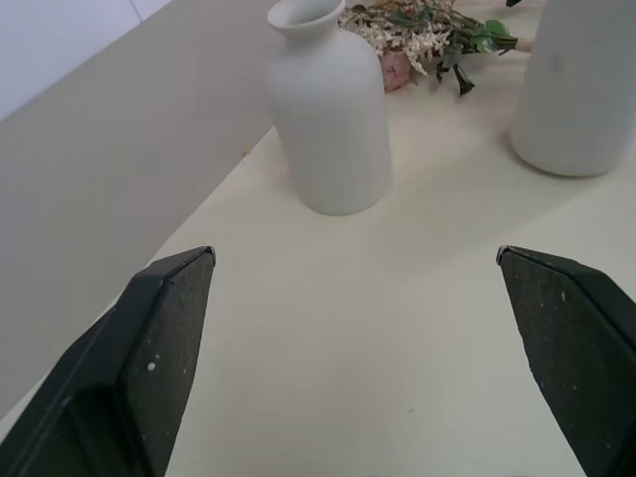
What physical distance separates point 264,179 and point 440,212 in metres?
0.145

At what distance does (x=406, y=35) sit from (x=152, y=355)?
1.250 ft

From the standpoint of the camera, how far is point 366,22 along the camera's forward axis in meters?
0.391

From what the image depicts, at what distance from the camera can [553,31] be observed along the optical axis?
235 mm

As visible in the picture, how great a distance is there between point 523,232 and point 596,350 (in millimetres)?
224

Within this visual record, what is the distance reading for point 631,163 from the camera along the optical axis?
11.37 inches

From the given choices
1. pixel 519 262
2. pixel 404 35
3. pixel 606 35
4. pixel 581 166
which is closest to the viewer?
pixel 519 262

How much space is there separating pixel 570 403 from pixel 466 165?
26.6cm

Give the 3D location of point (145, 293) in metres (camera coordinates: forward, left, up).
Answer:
(0.071, 0.029, -0.009)

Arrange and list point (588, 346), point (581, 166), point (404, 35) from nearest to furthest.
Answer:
1. point (588, 346)
2. point (581, 166)
3. point (404, 35)

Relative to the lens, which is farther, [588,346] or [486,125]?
[486,125]

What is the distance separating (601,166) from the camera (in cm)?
28.1

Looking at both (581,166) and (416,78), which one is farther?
(416,78)

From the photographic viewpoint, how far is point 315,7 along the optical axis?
0.238 metres

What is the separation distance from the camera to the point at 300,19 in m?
0.242

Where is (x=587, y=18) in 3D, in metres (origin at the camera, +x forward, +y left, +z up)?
(0.223, -0.141, 0.116)

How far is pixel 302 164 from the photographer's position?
0.287 metres

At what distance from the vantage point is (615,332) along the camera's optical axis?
0.212 feet

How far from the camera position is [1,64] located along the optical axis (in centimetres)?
52.4

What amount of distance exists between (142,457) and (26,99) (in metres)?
0.652

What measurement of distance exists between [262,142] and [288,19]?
0.156 m

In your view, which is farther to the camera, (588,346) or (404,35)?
(404,35)

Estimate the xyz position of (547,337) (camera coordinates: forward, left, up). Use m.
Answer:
(0.084, -0.045, -0.019)
